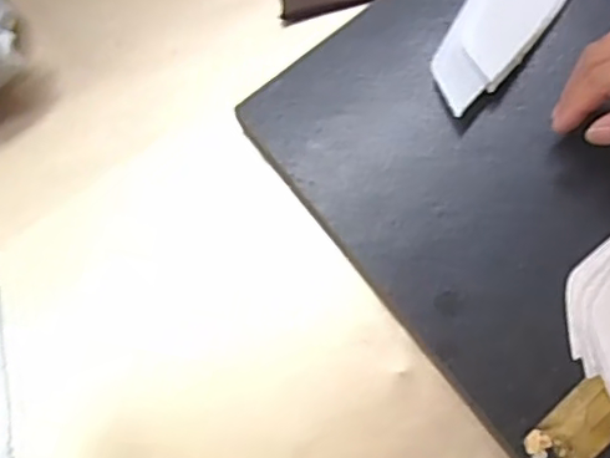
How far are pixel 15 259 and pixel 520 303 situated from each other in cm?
32.4

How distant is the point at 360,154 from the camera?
46.6 centimetres

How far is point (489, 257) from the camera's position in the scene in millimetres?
438

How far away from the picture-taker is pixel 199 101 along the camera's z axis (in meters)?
0.535

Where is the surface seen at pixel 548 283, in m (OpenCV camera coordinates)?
(0.142, 0.031, 0.427)

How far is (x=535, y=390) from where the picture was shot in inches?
16.45

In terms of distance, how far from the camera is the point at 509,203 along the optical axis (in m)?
0.443

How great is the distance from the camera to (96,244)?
0.523 m

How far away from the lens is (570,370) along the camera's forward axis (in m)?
0.416

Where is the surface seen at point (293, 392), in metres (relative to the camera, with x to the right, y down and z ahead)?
(-0.004, 0.093, 0.470)

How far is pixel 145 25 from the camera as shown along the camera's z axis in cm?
55.6

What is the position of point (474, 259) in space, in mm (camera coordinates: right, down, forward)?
(101, 18, 440)

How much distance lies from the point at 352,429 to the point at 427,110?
0.639 feet

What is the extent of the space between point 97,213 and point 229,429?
0.551 ft

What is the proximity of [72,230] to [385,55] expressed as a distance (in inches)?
9.27

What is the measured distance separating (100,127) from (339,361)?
0.232m

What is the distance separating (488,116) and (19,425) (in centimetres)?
33.6

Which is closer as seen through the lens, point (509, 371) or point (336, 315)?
point (509, 371)

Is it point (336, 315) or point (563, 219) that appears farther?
point (336, 315)

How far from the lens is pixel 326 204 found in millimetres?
466
